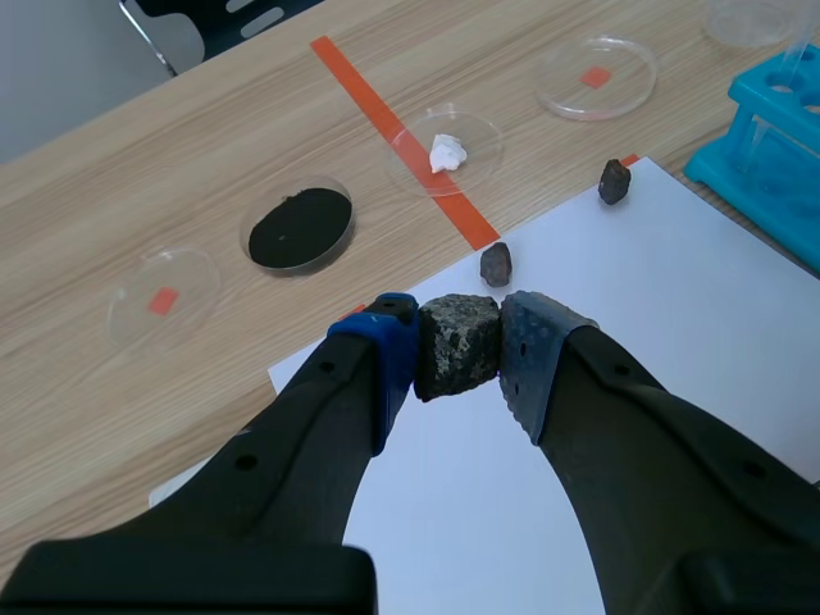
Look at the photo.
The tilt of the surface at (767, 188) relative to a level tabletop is 1 deg.
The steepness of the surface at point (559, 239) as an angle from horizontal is 1 deg.
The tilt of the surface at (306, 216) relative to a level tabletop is 3 deg.
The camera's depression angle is 57 deg.
